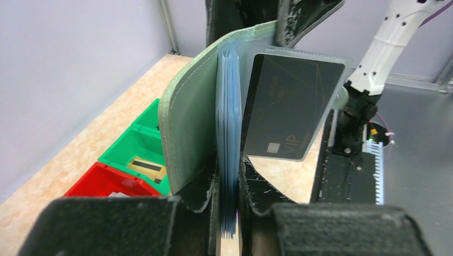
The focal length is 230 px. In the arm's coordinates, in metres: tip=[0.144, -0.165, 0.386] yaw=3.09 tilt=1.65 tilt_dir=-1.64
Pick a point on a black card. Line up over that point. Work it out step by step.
Black card: at (293, 86)
Going straight down, the gripper lands at: (230, 157)
Gap right in the picture ≈ 0.043 m
Gap up in the picture ≈ 0.023 m
Picture right, in the arm's axes = (cos(yaw), sin(yaw)) = (cos(3.09), sin(3.09)) = (-0.999, 0.052)
Picture up, in the arm's axes = (-sin(yaw), cos(yaw)) = (-0.052, -0.999)
Move = gap right * picture right + gap up * picture up = 0.043 * (-0.999, 0.052) + 0.023 * (-0.052, -0.999) = (-0.044, -0.021) m
Goal = tip + move = (0.144, -0.165) + (-0.044, -0.021) = (0.100, -0.186) m
Length of the move = sqrt((-0.044)^2 + (-0.021)^2) = 0.049 m
Lined up before the move (within 0.02 m)? 0.049 >= 0.02, so no
